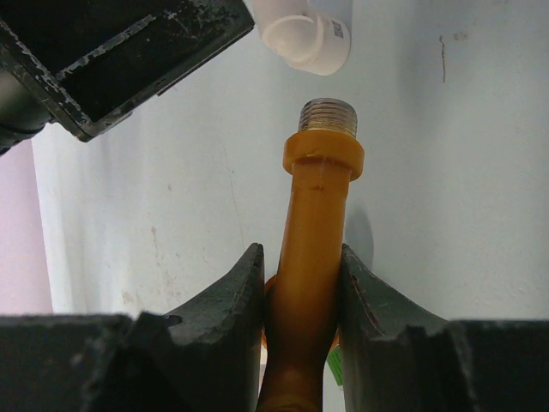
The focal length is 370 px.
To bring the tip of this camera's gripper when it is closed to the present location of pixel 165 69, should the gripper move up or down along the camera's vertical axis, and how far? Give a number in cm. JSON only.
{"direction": "up", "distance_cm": 7.5}

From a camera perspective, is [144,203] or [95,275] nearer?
[144,203]

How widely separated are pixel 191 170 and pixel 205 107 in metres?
0.067

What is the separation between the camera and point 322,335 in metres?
0.107

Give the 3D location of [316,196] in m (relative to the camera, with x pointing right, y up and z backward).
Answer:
(0.013, 0.003, -0.114)

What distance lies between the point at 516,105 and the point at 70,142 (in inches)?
25.63

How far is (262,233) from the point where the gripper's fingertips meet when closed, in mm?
176

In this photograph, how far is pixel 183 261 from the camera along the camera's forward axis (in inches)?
16.65

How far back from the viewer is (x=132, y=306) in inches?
21.09

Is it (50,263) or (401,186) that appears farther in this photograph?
(50,263)

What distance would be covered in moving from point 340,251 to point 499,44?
151 mm

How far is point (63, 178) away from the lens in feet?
2.246

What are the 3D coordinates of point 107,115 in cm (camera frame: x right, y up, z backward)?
(-6.8, 3.7, -15.7)

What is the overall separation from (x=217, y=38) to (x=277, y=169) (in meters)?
0.151

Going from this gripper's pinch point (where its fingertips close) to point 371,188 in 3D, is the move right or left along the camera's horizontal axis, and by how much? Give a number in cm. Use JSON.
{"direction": "right", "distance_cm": 5.4}

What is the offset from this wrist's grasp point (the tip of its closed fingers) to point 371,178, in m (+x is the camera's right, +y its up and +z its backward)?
(0.054, 0.036, -0.092)

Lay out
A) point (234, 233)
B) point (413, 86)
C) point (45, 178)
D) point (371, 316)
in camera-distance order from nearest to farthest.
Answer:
point (371, 316) → point (413, 86) → point (234, 233) → point (45, 178)

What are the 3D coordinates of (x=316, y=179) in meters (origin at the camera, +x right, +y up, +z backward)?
(0.013, 0.008, -0.115)

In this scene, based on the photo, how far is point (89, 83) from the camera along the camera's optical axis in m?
0.153

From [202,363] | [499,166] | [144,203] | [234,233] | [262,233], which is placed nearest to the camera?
[202,363]

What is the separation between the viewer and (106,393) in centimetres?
3.5

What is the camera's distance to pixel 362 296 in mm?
88

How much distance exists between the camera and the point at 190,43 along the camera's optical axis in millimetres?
158

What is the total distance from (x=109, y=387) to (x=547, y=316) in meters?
0.214

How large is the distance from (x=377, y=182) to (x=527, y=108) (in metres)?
0.094

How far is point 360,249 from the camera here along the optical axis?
0.254m

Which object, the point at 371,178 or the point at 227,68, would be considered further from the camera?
the point at 227,68
